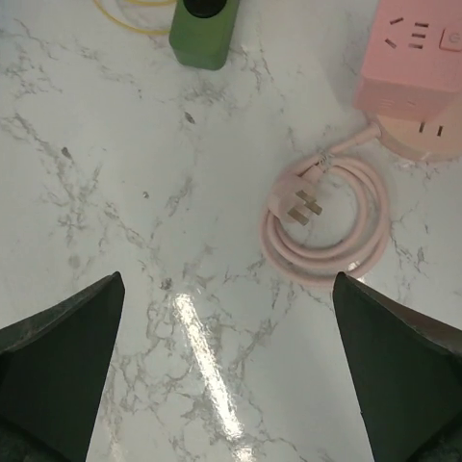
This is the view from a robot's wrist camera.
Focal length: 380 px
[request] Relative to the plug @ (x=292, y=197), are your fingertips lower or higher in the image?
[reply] Lower
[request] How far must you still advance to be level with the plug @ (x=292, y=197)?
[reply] 12.9 cm
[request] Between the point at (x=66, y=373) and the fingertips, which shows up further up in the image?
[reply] The fingertips
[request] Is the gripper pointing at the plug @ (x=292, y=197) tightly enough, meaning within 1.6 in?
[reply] Nope
